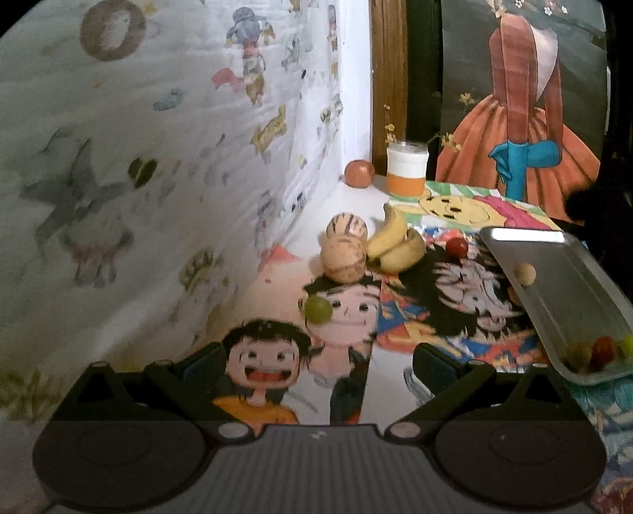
Suppose we store range-from-camera for the orange-and-white jar and the small green round fruit seen at 317,309. Which gets the minimum of the two ranges, the orange-and-white jar or the small green round fruit seen at 317,309?
1: the orange-and-white jar
2: the small green round fruit
Answer: 2: the small green round fruit
Which would be more likely to stick out past the edges of a small coaster if placed on it, the small green round fruit seen at 317,309 or the orange-and-white jar?
1: the small green round fruit
2: the orange-and-white jar
Answer: 2: the orange-and-white jar
If the small green round fruit seen at 317,309 got shoved away from the red fruit seen at 458,245, would it move to the right from the camera's view?
1: yes
2: no
Answer: 2: no
Shove the red fruit seen at 458,245 away from the small green round fruit seen at 317,309: does it go left or right in this picture?
1: right
2: left
Answer: 1: right
A time-of-flight sensor at the camera times light round trips. Which gives the longer round trip: the small green round fruit seen at 317,309 or the orange-and-white jar?
1: the small green round fruit
2: the orange-and-white jar
Answer: 2: the orange-and-white jar
If a camera held a short fixed distance away must tile images to capture a whole object, which of the orange-and-white jar or the small green round fruit seen at 317,309 would need more tiles?
1: the orange-and-white jar
2: the small green round fruit
Answer: 1: the orange-and-white jar
